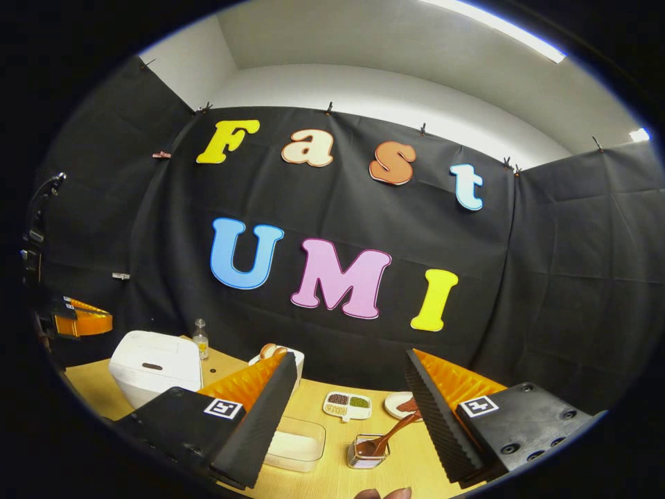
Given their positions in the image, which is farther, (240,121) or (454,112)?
(454,112)

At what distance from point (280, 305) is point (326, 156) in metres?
0.733

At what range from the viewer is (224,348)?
2.655 ft

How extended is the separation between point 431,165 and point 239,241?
0.947 m

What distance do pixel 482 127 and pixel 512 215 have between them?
712 mm

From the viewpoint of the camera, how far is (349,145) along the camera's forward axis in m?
0.899

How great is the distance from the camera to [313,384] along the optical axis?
2.232 feet

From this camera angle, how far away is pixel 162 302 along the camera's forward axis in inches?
28.38

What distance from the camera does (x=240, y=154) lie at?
0.872 m

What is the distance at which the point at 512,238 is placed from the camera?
86.2 centimetres

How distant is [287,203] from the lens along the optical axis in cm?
87.2

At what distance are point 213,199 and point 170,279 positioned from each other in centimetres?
43.3

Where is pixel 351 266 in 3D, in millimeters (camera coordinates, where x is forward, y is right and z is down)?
(848, 73, 74)

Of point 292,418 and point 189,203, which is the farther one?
point 189,203

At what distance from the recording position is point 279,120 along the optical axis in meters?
0.907

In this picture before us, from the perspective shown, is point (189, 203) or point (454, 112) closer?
point (189, 203)

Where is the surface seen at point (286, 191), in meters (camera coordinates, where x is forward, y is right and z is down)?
(0.876, -0.193, -0.270)
